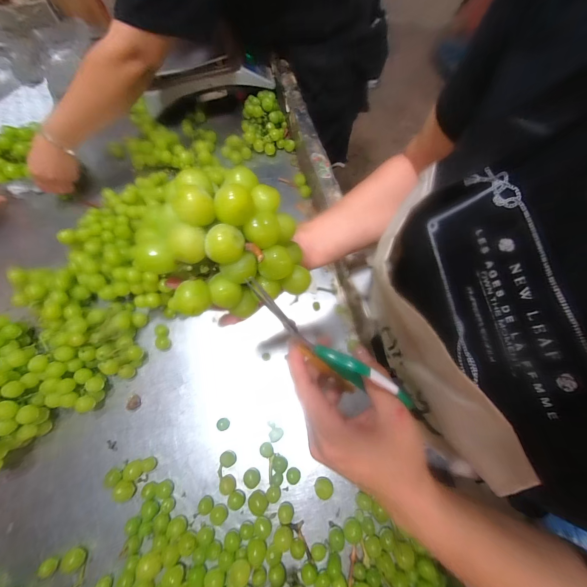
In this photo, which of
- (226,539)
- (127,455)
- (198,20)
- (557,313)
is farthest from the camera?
(198,20)

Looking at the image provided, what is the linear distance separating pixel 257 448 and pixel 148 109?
32.41 inches

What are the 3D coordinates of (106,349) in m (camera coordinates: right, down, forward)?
(-0.314, 0.093, 0.453)

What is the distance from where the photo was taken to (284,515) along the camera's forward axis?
39.6 centimetres

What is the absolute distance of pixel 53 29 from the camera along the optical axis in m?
0.712

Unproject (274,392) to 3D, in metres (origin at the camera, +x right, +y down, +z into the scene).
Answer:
(-0.033, 0.172, 0.468)

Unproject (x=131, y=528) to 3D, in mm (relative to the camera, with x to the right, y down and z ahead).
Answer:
(-233, 337, 387)

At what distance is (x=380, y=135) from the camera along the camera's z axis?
1.766 meters

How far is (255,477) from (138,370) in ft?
0.890

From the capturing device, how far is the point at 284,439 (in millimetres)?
433

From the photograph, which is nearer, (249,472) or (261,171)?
(249,472)

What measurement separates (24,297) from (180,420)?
348mm

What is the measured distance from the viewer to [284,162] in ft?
2.223

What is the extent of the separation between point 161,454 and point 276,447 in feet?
0.609

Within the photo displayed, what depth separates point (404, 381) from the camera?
0.821 feet

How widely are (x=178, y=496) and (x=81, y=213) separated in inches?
27.35

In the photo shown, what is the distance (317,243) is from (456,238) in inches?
5.75

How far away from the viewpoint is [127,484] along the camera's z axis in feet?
1.340

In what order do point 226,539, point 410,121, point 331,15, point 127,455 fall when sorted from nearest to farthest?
point 226,539 → point 127,455 → point 331,15 → point 410,121

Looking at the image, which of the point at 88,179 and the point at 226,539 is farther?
the point at 88,179

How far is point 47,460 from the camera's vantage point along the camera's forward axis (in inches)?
17.11

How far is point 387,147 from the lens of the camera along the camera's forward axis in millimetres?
1768
